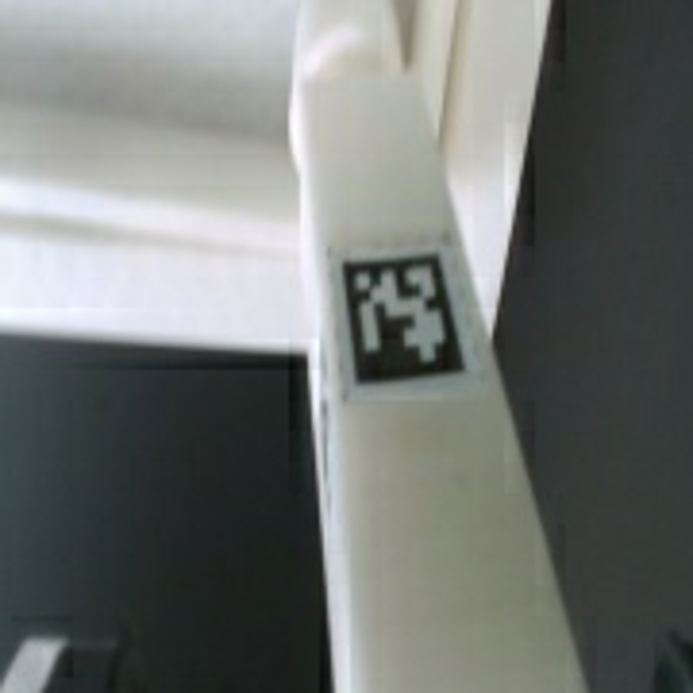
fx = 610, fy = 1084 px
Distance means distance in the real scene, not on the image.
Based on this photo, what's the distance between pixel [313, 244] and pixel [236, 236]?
~6.2 centimetres
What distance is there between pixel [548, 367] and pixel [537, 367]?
~0.5 centimetres
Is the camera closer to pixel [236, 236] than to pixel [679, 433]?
Yes
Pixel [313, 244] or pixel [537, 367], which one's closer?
Pixel [313, 244]
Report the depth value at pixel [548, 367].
~24.0 centimetres
